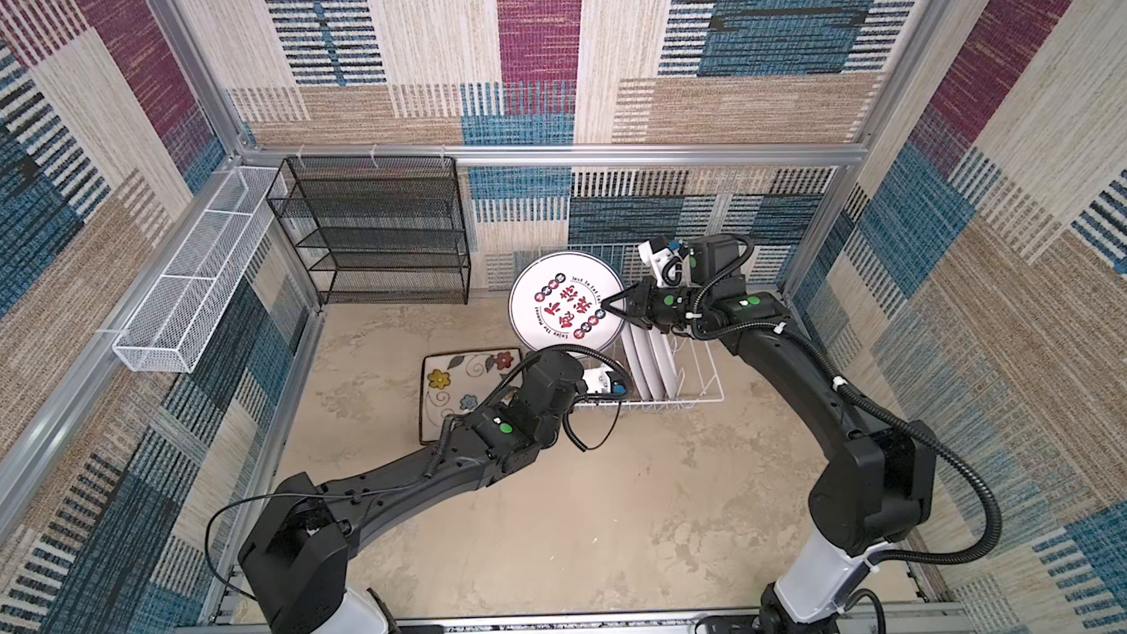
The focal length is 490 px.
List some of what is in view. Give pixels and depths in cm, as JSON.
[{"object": "black wire shelf", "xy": [377, 230], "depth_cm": 112.1}]
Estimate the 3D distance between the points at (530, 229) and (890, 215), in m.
0.699
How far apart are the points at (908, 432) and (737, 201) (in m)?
0.755
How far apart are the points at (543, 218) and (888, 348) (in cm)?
73.2
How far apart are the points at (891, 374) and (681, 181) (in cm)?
54.9
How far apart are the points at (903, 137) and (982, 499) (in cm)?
74.4
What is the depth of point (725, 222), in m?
1.129
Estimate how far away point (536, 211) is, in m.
1.098
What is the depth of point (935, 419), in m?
0.821
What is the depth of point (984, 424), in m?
0.729
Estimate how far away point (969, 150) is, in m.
0.739
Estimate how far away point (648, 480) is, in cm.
93.0
